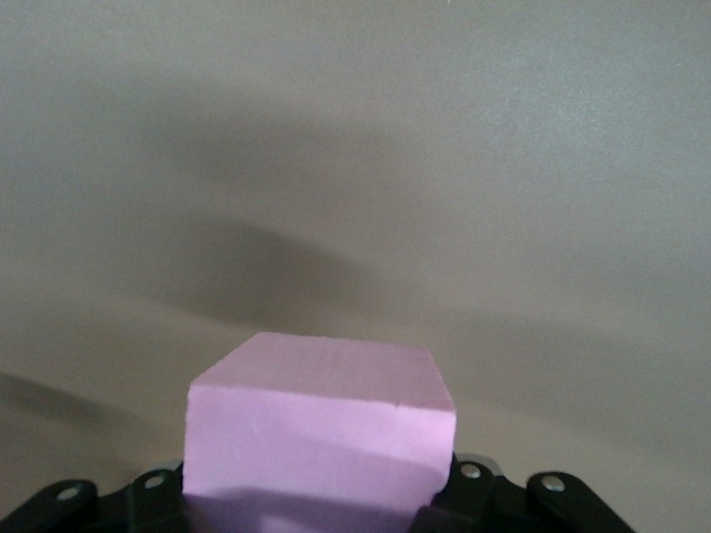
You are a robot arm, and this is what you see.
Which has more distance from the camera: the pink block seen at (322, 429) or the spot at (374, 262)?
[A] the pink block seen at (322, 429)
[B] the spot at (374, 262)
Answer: [B] the spot at (374, 262)
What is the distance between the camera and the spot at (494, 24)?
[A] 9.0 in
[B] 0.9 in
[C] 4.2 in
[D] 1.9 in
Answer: [A] 9.0 in
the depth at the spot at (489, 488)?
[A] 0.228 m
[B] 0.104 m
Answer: [B] 0.104 m
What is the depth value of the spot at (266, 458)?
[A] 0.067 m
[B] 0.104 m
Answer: [B] 0.104 m
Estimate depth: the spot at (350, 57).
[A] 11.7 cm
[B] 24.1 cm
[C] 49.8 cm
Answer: [B] 24.1 cm
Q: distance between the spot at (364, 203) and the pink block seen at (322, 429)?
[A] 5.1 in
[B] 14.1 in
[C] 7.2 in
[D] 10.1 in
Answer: [C] 7.2 in
